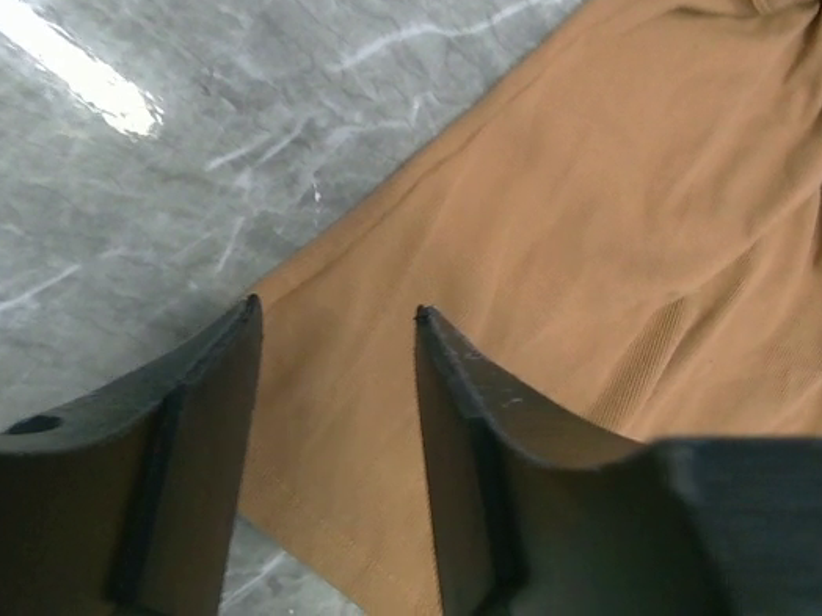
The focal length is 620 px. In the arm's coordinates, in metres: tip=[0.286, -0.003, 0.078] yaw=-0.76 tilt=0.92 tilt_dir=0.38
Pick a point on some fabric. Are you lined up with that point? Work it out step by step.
Fabric: at (637, 224)
Going straight down, the gripper lands at: (251, 282)
Offset right in the picture ≈ 0.186 m
Offset up in the picture ≈ 0.018 m
Picture right, in the arm's axes = (cos(yaw), sin(yaw)) = (cos(-0.76), sin(-0.76)) = (0.725, -0.689)
Picture up, in the arm's axes = (-sin(yaw), cos(yaw)) = (0.689, 0.725)
Move = offset right * picture right + offset up * picture up = 0.186 * (0.725, -0.689) + 0.018 * (0.689, 0.725) = (0.147, -0.115) m
New position = tip + move = (0.286, -0.003) + (0.147, -0.115) = (0.433, -0.118) m
Length of the move = sqrt(0.147^2 + (-0.115)^2) = 0.187 m
Lined up (within 0.02 m)? 0.187 >= 0.02, so no
